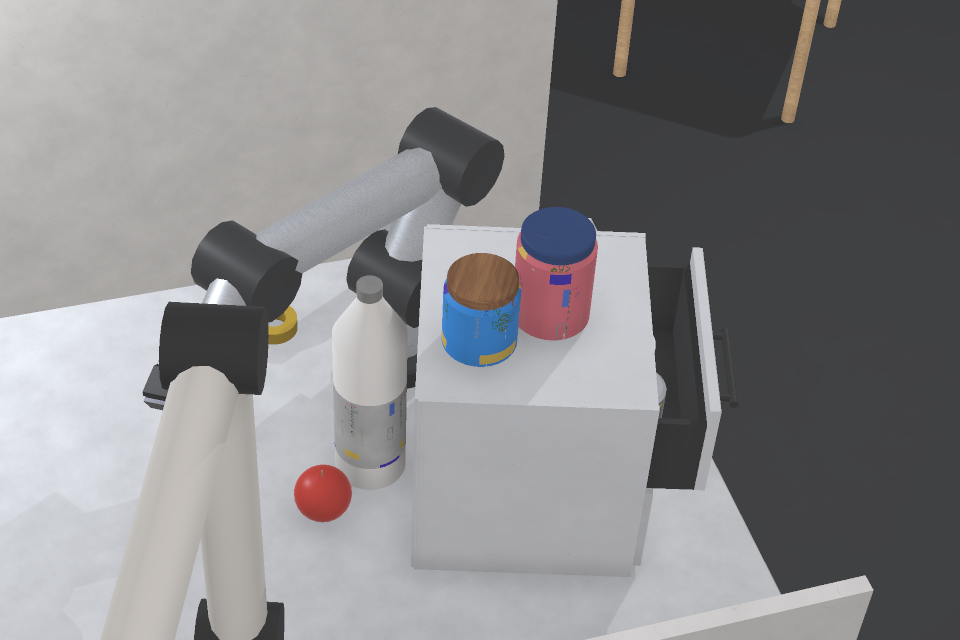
The camera sees the bottle at (370,389) at a depth of 2.0 m.
In the depth comparison of the jar at (481,310) and point (666,304), the closer one is the jar at (481,310).
Relative to the camera, point (446,521) sits at a depth of 2.0 m.
Looking through the camera, point (33,201) is about 2.5 m away.
The camera depth at point (144,562) is 1.4 m.
When point (414,339) and point (503,215) are compared by camera distance, the farther is point (503,215).
The distance between the lens and point (692,273) is 2.0 m.
distance from point (33,201) to the jar at (481,310) is roughly 1.0 m
